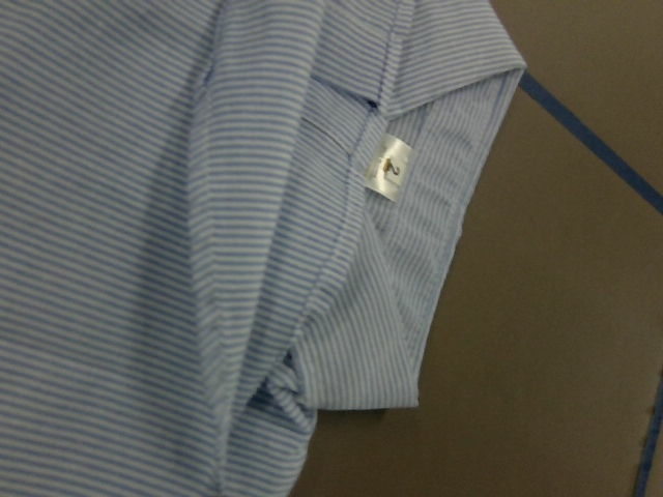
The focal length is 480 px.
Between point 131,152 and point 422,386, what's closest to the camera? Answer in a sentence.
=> It looks like point 131,152 is nearer.
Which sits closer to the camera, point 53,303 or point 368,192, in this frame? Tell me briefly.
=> Looks like point 53,303.
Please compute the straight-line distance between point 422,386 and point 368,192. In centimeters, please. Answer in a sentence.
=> That's roughly 8.4 centimetres.
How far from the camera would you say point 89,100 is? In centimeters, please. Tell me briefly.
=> Roughly 14.3 centimetres from the viewpoint.
